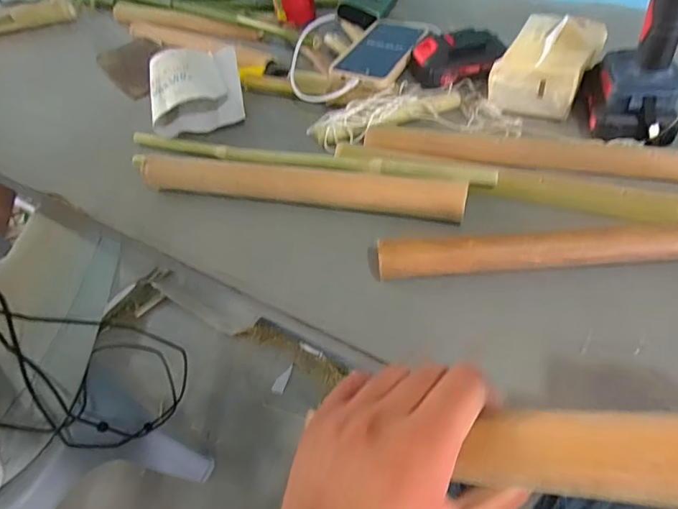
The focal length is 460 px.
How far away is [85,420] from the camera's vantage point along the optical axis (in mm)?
760

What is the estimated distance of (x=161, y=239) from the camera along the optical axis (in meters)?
0.446

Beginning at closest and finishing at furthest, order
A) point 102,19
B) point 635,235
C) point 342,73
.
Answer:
point 635,235, point 342,73, point 102,19

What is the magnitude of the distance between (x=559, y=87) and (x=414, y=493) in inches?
17.46

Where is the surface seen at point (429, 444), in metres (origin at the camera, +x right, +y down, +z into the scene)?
(0.038, 0.080, 0.194)

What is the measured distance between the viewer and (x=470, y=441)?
0.693ft

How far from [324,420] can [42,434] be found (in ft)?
2.188

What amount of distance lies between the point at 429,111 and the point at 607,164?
0.641 ft

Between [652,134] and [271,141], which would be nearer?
[652,134]

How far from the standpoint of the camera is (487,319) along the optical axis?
35.0 centimetres

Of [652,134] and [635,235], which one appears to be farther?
[652,134]

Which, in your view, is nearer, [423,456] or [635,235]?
[423,456]

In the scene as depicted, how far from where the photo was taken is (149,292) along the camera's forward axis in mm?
1387

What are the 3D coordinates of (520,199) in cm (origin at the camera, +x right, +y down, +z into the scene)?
(17.2, -5.2, 43.3)

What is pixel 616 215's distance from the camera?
41.2 cm

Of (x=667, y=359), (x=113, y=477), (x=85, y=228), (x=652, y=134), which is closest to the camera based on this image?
(x=667, y=359)

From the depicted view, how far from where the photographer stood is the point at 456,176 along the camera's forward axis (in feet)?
1.418

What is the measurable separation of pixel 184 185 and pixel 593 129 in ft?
1.396

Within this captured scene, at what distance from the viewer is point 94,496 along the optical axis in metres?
1.032

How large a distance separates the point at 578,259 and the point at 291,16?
58.2 cm

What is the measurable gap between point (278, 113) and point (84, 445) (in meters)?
0.625

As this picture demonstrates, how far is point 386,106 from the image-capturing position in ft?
1.734

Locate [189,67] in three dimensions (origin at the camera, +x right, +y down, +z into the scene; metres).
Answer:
(-0.188, -0.236, 0.587)
